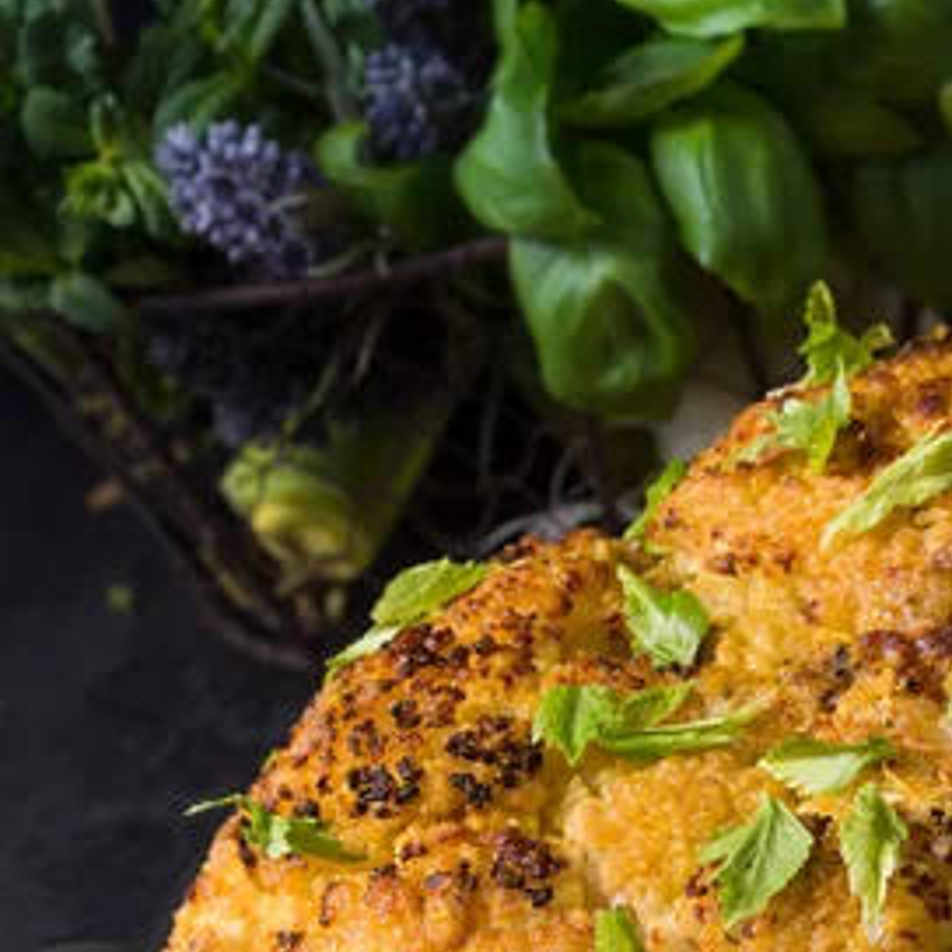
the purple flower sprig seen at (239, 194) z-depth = 28.0 inches.
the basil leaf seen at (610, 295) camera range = 27.7 inches.
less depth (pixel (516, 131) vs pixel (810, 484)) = Pixel (810, 484).
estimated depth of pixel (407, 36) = 28.4 inches.
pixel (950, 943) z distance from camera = 19.8 inches.
